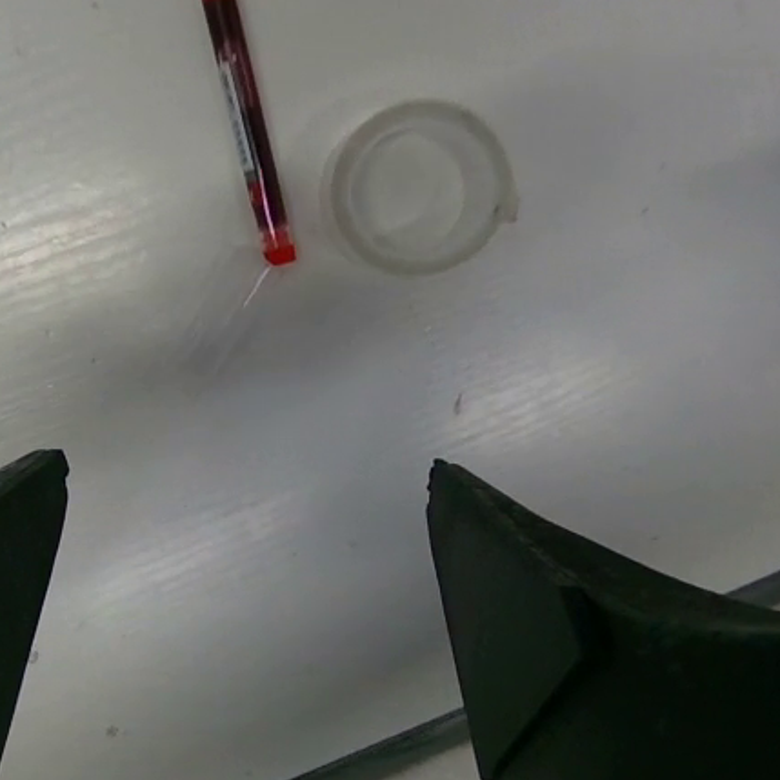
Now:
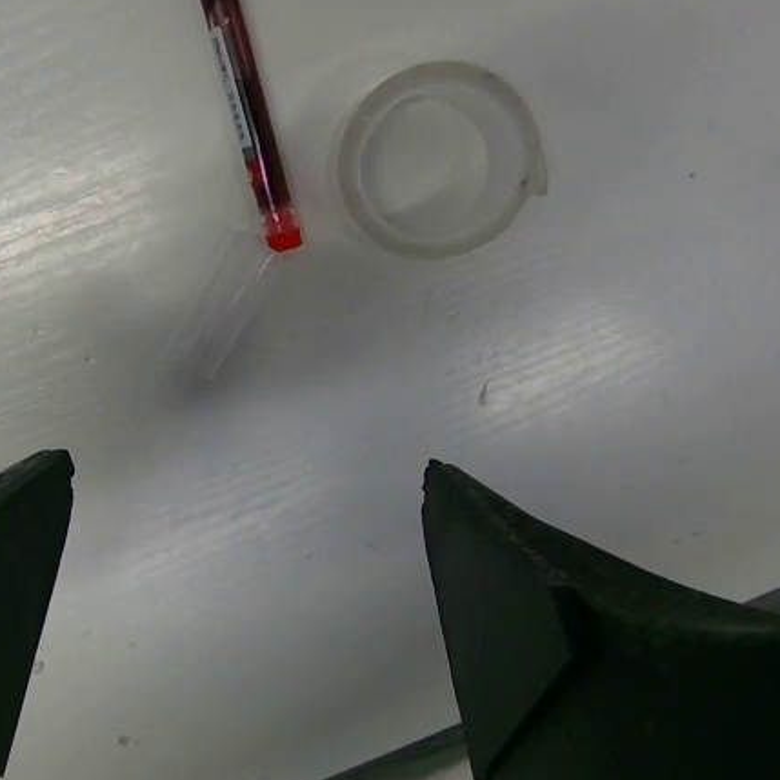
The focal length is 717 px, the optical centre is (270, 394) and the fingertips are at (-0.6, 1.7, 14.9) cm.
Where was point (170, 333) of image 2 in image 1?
[171, 339]
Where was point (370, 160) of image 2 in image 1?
[359, 186]
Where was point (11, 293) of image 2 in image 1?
[26, 297]
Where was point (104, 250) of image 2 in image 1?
[114, 260]
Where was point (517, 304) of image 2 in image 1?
[489, 321]
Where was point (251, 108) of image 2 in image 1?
[254, 135]
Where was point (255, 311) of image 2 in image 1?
[251, 321]
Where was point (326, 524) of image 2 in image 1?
[312, 523]
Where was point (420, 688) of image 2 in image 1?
[404, 683]
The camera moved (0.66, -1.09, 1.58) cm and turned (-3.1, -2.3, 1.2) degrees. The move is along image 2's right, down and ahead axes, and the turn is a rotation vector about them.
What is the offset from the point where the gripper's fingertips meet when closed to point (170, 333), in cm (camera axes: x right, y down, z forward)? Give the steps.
Match in image 1: (171, 339)
Lens distortion: small
With the camera's turn undone = (171, 339) rotated by (3.1, 2.3, -1.2) degrees = (198, 302)
Disparity in y = 302 − 333 = -31 px
Pixels from centre = 302 − 394 = -92 px
Depth = (focal length × move down − pixels from centre × move ahead) / disparity = (717 × (-1.09) − (-92) × 1.58) / (-31) = (-781.53 − (-145.36)) / (-31) = -636.17 / (-31) = 20.5 cm
Right of the camera = (x − centre x) × depth / focal length = (170 − 270) × 20.5 / 717 = -2.9 cm
Down from the camera = (y − centre y) × depth / focal length = (333 − 394) × 20.5 / 717 = -1.7 cm
Offset = (right, down, depth) − fingertips = (-2.9, -1.7, 20.5) − (-0.6, 1.7, 14.9) = (-2.3, -3.4, 5.6) cm
Is that point where the fingertips would close? no
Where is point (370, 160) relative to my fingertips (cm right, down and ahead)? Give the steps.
Match in image 1: (359, 186)
Lens distortion: small
With the camera's turn undone = (359, 186) rotated by (3.1, 2.3, -1.2) degrees = (385, 140)
Disparity in y = 140 − 160 = -20 px
Pixels from centre = 140 − 394 = -254 px
Depth = (focal length × move down − pixels from centre × move ahead) / disparity = (717 × (-1.09) − (-254) × 1.58) / (-20) = (-781.53 − (-401.32)) / (-20) = -380.21 / (-20) = 19.0 cm
Right of the camera = (x − centre x) × depth / focal length = (370 − 270) × 19.0 / 717 = 2.6 cm
Down from the camera = (y − centre y) × depth / focal length = (160 − 394) × 19.0 / 717 = -6.2 cm
Offset = (right, down, depth) − fingertips = (2.6, -6.2, 19.0) − (-0.6, 1.7, 14.9) = (3.2, -7.9, 4.1) cm
Is that point where the fingertips would close? no
